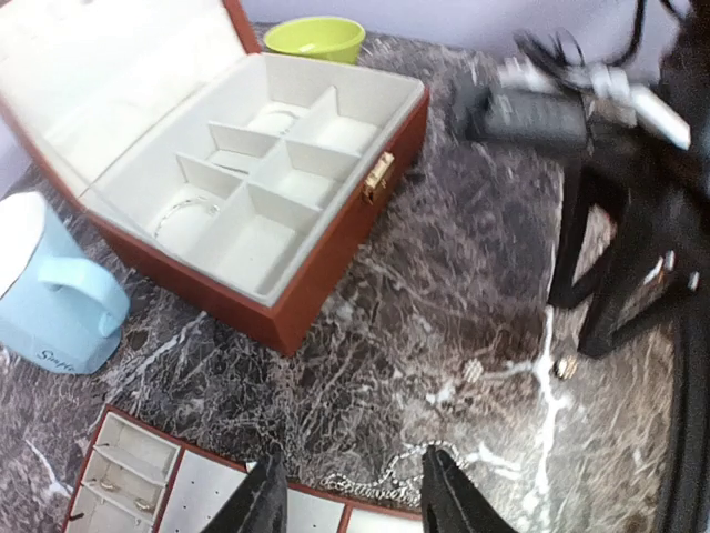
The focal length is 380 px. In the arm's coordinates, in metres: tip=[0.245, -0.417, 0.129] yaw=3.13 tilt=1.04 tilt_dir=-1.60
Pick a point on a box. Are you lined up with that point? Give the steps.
Box: at (240, 180)
Spot straight below the gripper: (348, 488)
Error right in the image ≈ -0.076 m
Error up in the image ≈ 0.194 m
Image right, in the arm's axes = (cos(yaw), sin(yaw)) = (cos(3.13), sin(3.13)) = (-1.000, 0.012)
Image up, in the arm's axes = (-sin(yaw), cos(yaw)) = (-0.012, -1.000)
Move = error right × image right + error up × image up = -0.076 × (-1.000, 0.012) + 0.194 × (-0.012, -1.000) = (0.074, -0.195) m
Goal = tip + move = (0.245, -0.417) + (0.074, -0.195) = (0.319, -0.612) m
Distance to move = √(0.074² + (-0.195)²) = 0.209 m
Lined up (within 0.02 m)? 0.209 ≥ 0.02, so no
